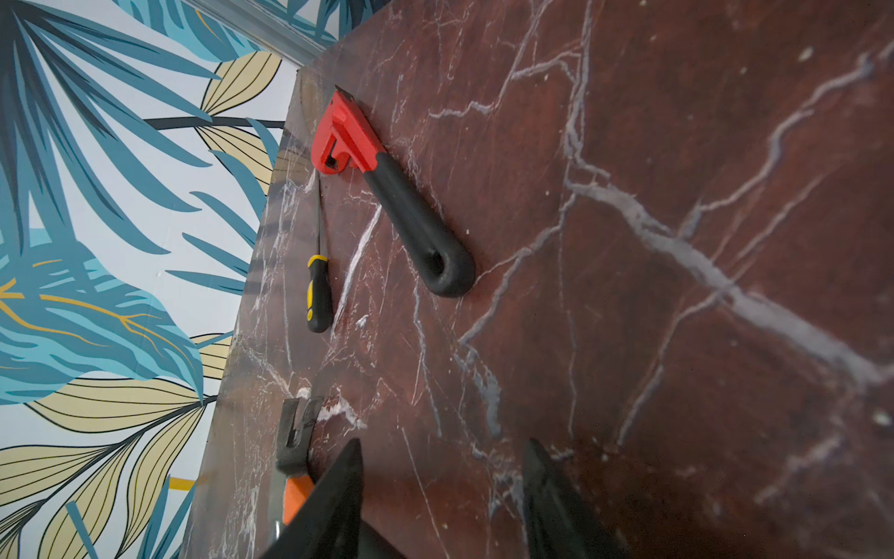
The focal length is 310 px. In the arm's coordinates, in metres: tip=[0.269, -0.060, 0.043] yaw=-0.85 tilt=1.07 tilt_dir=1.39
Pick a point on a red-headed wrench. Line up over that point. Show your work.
Red-headed wrench: at (402, 213)
Spot straight below the gripper: (507, 441)
Offset right in the picture ≈ -0.046 m
Offset up in the picture ≈ 0.098 m
Picture right, in the arm's axes = (cos(yaw), sin(yaw)) = (cos(-0.85), sin(-0.85)) = (0.660, -0.751)
Picture up, in the arm's axes = (-sin(yaw), cos(yaw)) = (0.751, 0.660)
Move = offset right × picture right + offset up × picture up = -0.046 × (0.660, -0.751) + 0.098 × (0.751, 0.660) = (0.043, 0.099) m
New position = tip + move = (0.269, -0.060) + (0.043, 0.099) = (0.312, 0.039) m
Distance to move = √(0.043² + 0.099²) = 0.108 m
Already lined up (within 0.02 m)? 0.108 ≥ 0.02, so no
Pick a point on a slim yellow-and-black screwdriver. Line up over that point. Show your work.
Slim yellow-and-black screwdriver: at (319, 295)
Spot straight below the gripper: (507, 441)
Offset right in the picture ≈ -0.158 m
Offset up in the picture ≈ 0.076 m
Picture right, in the arm's axes = (cos(yaw), sin(yaw)) = (cos(-0.85), sin(-0.85)) = (0.660, -0.751)
Picture up, in the arm's axes = (-sin(yaw), cos(yaw)) = (0.751, 0.660)
Move = offset right × picture right + offset up × picture up = -0.158 × (0.660, -0.751) + 0.076 × (0.751, 0.660) = (-0.047, 0.169) m
New position = tip + move = (0.269, -0.060) + (-0.047, 0.169) = (0.222, 0.109) m
Distance to move = √((-0.047)² + 0.169²) = 0.175 m
Already lined up (within 0.02 m)? 0.175 ≥ 0.02, so no
